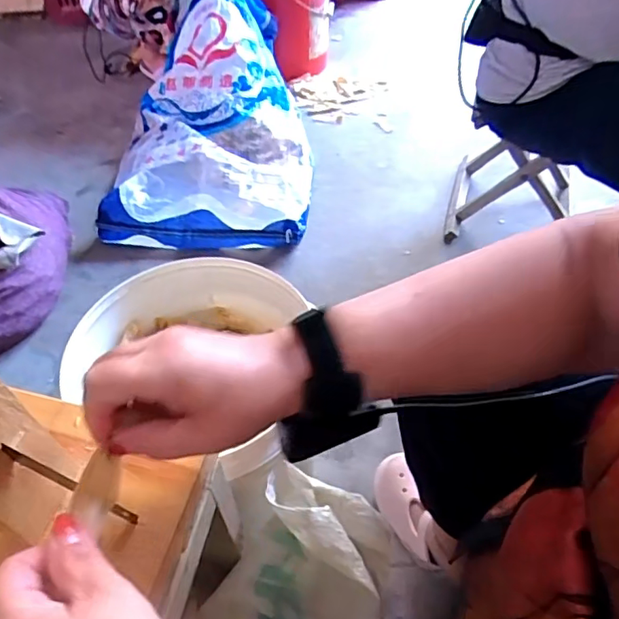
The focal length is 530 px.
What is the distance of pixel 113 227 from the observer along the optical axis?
1194 mm

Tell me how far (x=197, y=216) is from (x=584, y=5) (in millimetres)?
812

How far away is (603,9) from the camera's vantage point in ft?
2.513

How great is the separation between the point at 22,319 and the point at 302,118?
926 millimetres

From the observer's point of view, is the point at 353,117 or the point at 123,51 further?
the point at 123,51

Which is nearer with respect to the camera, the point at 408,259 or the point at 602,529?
the point at 602,529

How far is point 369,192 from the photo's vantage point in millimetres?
1350

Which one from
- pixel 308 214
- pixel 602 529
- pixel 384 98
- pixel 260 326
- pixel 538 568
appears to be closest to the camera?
pixel 602 529

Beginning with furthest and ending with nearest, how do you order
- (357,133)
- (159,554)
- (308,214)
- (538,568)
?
(357,133)
(308,214)
(159,554)
(538,568)

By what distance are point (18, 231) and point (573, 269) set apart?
3.237ft

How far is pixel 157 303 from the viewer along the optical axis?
2.358ft

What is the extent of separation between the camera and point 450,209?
1268 millimetres

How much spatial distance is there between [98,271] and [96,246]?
8.6 centimetres

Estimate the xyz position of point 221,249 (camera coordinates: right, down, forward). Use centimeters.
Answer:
(-20.1, -13.6, 120.6)

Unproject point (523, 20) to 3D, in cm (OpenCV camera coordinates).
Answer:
(32.4, -44.0, 82.6)

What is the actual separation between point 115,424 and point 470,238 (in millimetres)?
1049

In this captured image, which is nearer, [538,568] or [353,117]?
[538,568]

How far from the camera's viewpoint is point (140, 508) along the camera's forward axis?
351 millimetres

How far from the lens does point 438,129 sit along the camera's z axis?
1522 millimetres

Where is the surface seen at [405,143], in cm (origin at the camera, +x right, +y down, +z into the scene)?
(26.6, -46.5, 150.4)

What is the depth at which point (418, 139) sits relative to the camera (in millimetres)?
1537

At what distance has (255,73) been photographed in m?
1.395

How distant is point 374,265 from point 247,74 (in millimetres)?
635
